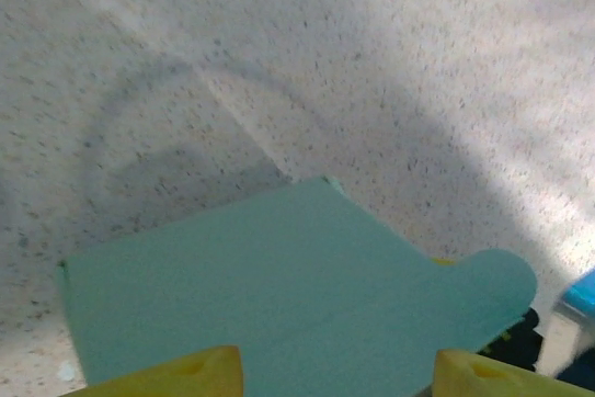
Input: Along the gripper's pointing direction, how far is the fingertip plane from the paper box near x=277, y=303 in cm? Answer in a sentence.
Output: That'd be 7.4cm.
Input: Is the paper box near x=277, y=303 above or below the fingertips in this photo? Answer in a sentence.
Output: In the photo, the paper box near x=277, y=303 is above the fingertips.
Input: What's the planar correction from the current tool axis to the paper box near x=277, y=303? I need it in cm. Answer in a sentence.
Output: The in-plane displacement from the gripper axis to the paper box near x=277, y=303 amounts to 2.5cm to the left and 4.1cm down.
